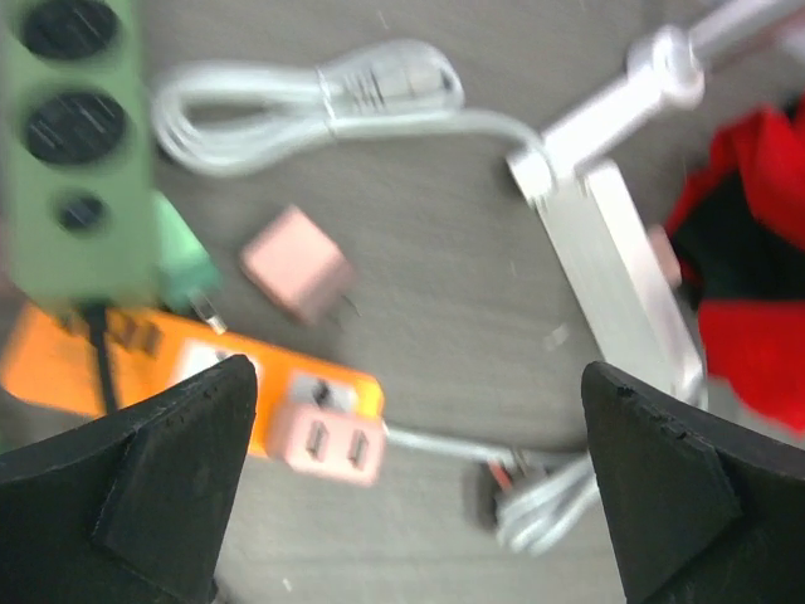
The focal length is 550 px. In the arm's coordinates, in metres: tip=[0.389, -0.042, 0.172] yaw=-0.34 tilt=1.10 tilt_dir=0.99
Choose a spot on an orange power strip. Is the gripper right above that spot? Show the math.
Orange power strip: at (57, 365)
Going straight down, the gripper lands at: (308, 383)
Offset right in the picture ≈ -0.103 m
Offset up in the picture ≈ 0.005 m
Picture right, in the arm's axes = (cos(yaw), sin(yaw)) = (cos(-0.34), sin(-0.34)) = (0.943, -0.333)
Picture up, in the arm's axes = (-sin(yaw), cos(yaw)) = (0.333, 0.943)
Move = offset right × picture right + offset up × picture up = -0.103 × (0.943, -0.333) + 0.005 × (0.333, 0.943) = (-0.095, 0.039) m
New position = tip + move = (0.389, -0.042) + (-0.095, 0.039) = (0.294, -0.003) m
Distance to move = √((-0.095)² + 0.039²) = 0.103 m
Lined up (within 0.02 m)? 0.103 ≥ 0.02, so no
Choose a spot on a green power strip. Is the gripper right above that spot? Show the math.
Green power strip: at (69, 140)
Going straight down, the gripper lands at: (308, 383)
Offset right in the picture ≈ -0.101 m
Offset up in the picture ≈ 0.084 m
Picture right, in the arm's axes = (cos(yaw), sin(yaw)) = (cos(-0.34), sin(-0.34)) = (0.943, -0.333)
Picture up, in the arm's axes = (-sin(yaw), cos(yaw)) = (0.333, 0.943)
Move = offset right × picture right + offset up × picture up = -0.101 × (0.943, -0.333) + 0.084 × (0.333, 0.943) = (-0.067, 0.113) m
New position = tip + move = (0.389, -0.042) + (-0.067, 0.113) = (0.322, 0.071) m
Distance to move = √((-0.067)² + 0.113²) = 0.131 m
Lined up (within 0.02 m)? 0.131 ≥ 0.02, so no
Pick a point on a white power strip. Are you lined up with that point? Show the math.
White power strip: at (623, 264)
Going straight down, the gripper lands at: (308, 383)
Offset right in the picture ≈ 0.188 m
Offset up in the picture ≈ 0.075 m
Picture right, in the arm's axes = (cos(yaw), sin(yaw)) = (cos(-0.34), sin(-0.34)) = (0.943, -0.333)
Picture up, in the arm's axes = (-sin(yaw), cos(yaw)) = (0.333, 0.943)
Move = offset right × picture right + offset up × picture up = 0.188 × (0.943, -0.333) + 0.075 × (0.333, 0.943) = (0.202, 0.008) m
New position = tip + move = (0.389, -0.042) + (0.202, 0.008) = (0.591, -0.034) m
Distance to move = √(0.202² + 0.008²) = 0.202 m
Lined up (within 0.02 m)? 0.202 ≥ 0.02, so no
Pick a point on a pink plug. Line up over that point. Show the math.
Pink plug: at (328, 441)
Going straight down, the gripper lands at: (308, 383)
Offset right in the picture ≈ -0.001 m
Offset up in the picture ≈ -0.025 m
Picture right, in the arm's axes = (cos(yaw), sin(yaw)) = (cos(-0.34), sin(-0.34)) = (0.943, -0.333)
Picture up, in the arm's axes = (-sin(yaw), cos(yaw)) = (0.333, 0.943)
Move = offset right × picture right + offset up × picture up = -0.001 × (0.943, -0.333) + (-0.025) × (0.333, 0.943) = (-0.009, -0.023) m
New position = tip + move = (0.389, -0.042) + (-0.009, -0.023) = (0.380, -0.065) m
Distance to move = √((-0.009)² + (-0.023)²) = 0.025 m
Lined up before the move (within 0.02 m)? 0.025 ≥ 0.02, so no
